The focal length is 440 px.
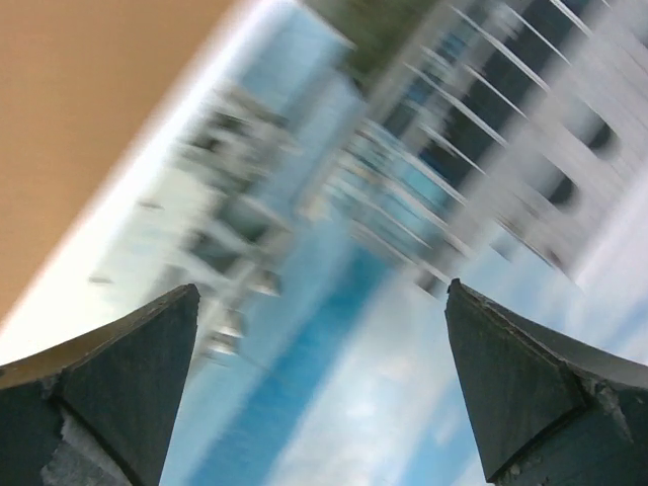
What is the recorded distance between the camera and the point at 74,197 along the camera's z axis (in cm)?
19.7

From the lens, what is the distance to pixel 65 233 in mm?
197

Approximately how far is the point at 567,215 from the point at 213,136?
18.4cm

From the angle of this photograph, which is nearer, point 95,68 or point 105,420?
point 105,420

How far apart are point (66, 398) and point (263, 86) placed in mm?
165

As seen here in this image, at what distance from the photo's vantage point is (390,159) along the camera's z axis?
0.214 metres

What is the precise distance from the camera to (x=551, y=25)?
220 millimetres

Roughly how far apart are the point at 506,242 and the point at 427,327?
60mm

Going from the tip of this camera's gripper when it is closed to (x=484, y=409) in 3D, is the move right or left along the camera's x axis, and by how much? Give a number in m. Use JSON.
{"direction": "right", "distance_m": 0.043}

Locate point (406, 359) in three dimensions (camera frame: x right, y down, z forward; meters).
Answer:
(0.042, 0.059, 0.220)

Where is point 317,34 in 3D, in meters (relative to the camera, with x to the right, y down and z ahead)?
(-0.003, -0.098, 0.206)

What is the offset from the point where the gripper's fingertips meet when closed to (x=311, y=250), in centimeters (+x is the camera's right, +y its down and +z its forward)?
(-0.5, -1.4, 6.2)

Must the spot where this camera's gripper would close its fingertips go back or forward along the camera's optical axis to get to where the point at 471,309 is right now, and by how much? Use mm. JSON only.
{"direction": "back", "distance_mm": 25}

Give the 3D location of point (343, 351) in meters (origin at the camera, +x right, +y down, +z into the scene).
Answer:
(0.010, 0.054, 0.216)

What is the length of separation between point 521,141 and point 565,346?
0.160 meters

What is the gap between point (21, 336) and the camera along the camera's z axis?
19.7 centimetres

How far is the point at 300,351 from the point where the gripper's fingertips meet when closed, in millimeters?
74

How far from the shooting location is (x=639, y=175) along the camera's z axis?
0.232 metres

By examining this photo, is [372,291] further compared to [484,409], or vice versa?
[372,291]

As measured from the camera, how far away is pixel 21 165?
19.4 centimetres

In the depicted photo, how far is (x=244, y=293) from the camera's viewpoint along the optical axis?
20.8 centimetres

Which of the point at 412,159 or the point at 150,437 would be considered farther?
the point at 412,159

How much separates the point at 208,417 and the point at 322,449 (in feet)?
0.192

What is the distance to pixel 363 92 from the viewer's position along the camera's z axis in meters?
0.210

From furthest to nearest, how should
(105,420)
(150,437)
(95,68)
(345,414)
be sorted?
(345,414), (95,68), (150,437), (105,420)

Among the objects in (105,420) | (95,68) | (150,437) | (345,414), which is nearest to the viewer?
(105,420)

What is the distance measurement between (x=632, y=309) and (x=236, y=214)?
0.717ft
